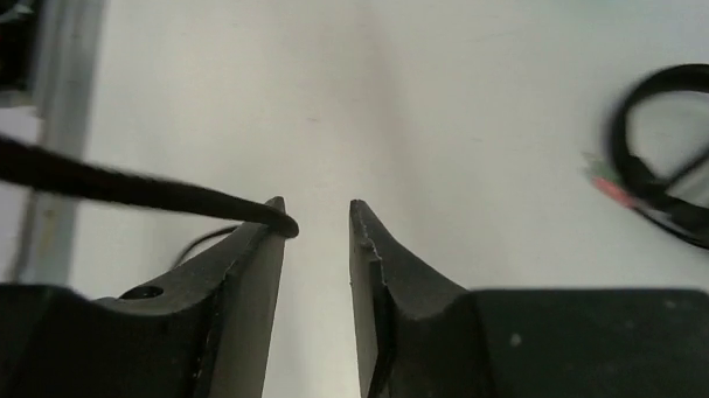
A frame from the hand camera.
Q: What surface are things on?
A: A plain whitish, flat surface
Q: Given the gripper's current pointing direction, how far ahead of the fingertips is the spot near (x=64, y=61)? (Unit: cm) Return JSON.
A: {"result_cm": 27.8}
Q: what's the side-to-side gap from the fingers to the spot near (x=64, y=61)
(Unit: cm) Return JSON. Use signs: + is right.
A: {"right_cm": -26.5}
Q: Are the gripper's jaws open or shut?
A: The gripper's jaws are open, with a gap between the tips.
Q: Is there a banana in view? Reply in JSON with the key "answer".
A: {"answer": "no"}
